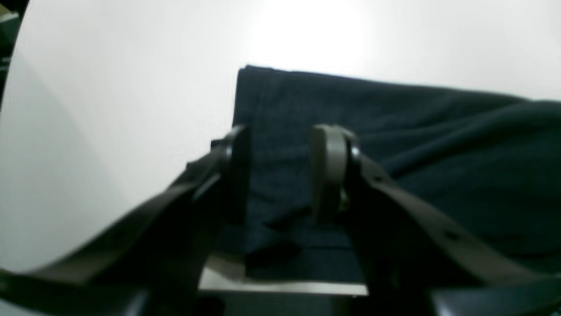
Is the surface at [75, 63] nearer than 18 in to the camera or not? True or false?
true
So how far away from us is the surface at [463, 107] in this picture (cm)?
19.8 cm
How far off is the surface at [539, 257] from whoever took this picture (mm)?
188 mm
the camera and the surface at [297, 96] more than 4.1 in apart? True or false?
true
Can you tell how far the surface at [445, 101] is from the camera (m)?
0.199 m
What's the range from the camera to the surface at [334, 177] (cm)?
9.1 cm
